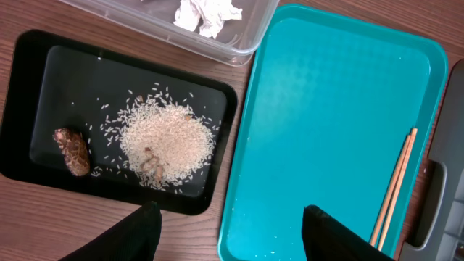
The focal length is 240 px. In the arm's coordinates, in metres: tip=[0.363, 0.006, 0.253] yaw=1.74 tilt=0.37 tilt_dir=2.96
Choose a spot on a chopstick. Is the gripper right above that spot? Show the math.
Chopstick: at (402, 164)
Going straight down, the gripper lands at: (209, 134)
Offset right in the image ≈ 0.323 m
Offset up in the image ≈ -0.052 m
Image right, in the arm's axes = (cos(yaw), sin(yaw)) = (cos(1.74), sin(1.74)) = (-0.168, 0.986)
Image up, in the arm's axes = (-sin(yaw), cos(yaw)) = (-0.986, -0.168)
Move = offset right · image right + offset up · image up = 0.323 · (-0.168, 0.986) + (-0.052) · (-0.986, -0.168) = (-0.003, 0.327) m
New position = tip + move = (0.363, 0.006) + (-0.003, 0.327) = (0.360, 0.333) m
Length of the move = √((-0.003)² + 0.327²) = 0.327 m
Lined up (within 0.02 m)? 0.327 ≥ 0.02, so no
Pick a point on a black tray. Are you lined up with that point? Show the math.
Black tray: at (68, 72)
Going straight down, the gripper lands at: (209, 134)
Offset right in the image ≈ -0.189 m
Offset up in the image ≈ 0.085 m
Image right, in the arm's axes = (cos(yaw), sin(yaw)) = (cos(1.74), sin(1.74)) = (-0.168, 0.986)
Image up, in the arm's axes = (-sin(yaw), cos(yaw)) = (-0.986, -0.168)
Move = offset right · image right + offset up · image up = -0.189 · (-0.168, 0.986) + 0.085 · (-0.986, -0.168) = (-0.052, -0.201) m
New position = tip + move = (0.363, 0.006) + (-0.052, -0.201) = (0.311, -0.195) m
Length of the move = √((-0.052)² + (-0.201)²) = 0.208 m
Lined up (within 0.02 m)? 0.208 ≥ 0.02, so no
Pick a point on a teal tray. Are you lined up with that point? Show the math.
Teal tray: at (349, 79)
Going straight down, the gripper lands at: (209, 134)
Offset right in the image ≈ 0.216 m
Offset up in the image ≈ 0.085 m
Image right, in the arm's axes = (cos(yaw), sin(yaw)) = (cos(1.74), sin(1.74)) = (-0.168, 0.986)
Image up, in the arm's axes = (-sin(yaw), cos(yaw)) = (-0.986, -0.168)
Move = offset right · image right + offset up · image up = 0.216 · (-0.168, 0.986) + 0.085 · (-0.986, -0.168) = (-0.120, 0.199) m
New position = tip + move = (0.363, 0.006) + (-0.120, 0.199) = (0.243, 0.205) m
Length of the move = √((-0.120)² + 0.199²) = 0.232 m
Lined up (within 0.02 m)? 0.232 ≥ 0.02, so no
